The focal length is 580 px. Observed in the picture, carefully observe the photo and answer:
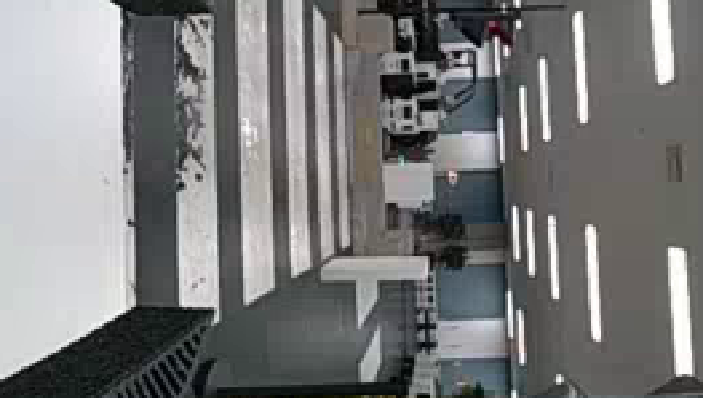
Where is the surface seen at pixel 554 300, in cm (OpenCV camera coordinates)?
(295.5, 147.8, 826.2)

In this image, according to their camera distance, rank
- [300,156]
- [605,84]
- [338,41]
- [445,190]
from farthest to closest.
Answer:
[445,190]
[338,41]
[605,84]
[300,156]

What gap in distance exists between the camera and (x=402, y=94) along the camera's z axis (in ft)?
30.55

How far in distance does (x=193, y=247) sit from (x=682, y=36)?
127.73 inches

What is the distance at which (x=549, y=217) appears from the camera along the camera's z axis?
860.6cm

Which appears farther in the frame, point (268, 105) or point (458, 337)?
point (458, 337)

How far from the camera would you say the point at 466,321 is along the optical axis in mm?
13111

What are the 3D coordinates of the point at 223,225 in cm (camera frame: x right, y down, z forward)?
(-61.2, 12.5, 292.8)

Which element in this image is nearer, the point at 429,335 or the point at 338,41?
the point at 338,41

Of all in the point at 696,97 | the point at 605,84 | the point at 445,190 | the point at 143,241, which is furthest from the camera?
the point at 445,190

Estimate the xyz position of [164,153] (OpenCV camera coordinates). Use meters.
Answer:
(-0.721, -0.182, 2.355)

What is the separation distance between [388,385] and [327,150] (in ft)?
10.19

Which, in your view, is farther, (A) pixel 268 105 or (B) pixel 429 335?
(B) pixel 429 335

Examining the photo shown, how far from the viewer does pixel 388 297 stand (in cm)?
986.4

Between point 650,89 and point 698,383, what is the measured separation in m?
3.10

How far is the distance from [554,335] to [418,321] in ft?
17.37

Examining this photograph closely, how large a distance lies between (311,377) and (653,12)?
3729 mm

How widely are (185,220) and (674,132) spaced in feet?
10.53

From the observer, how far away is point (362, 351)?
6911mm

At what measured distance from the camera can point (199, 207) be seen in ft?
8.72

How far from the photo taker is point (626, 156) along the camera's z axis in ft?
15.78

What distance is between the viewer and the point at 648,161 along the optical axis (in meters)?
4.31

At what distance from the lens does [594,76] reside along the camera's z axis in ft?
18.68
